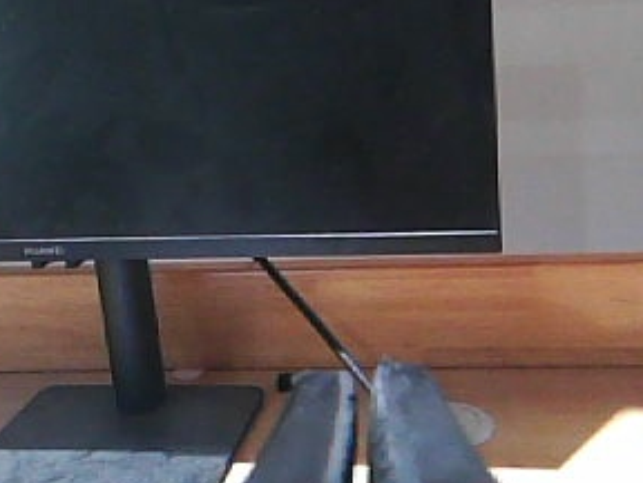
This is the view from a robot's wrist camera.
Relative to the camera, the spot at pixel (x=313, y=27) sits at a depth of 597 millimetres.
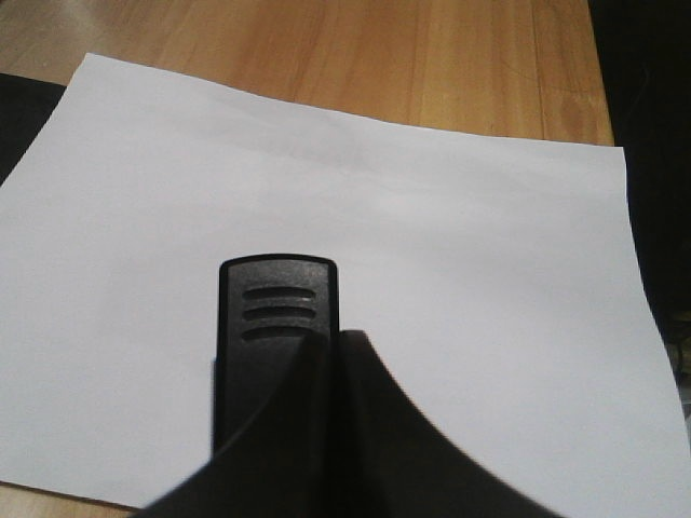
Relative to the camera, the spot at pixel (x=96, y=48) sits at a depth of 333 millimetres.
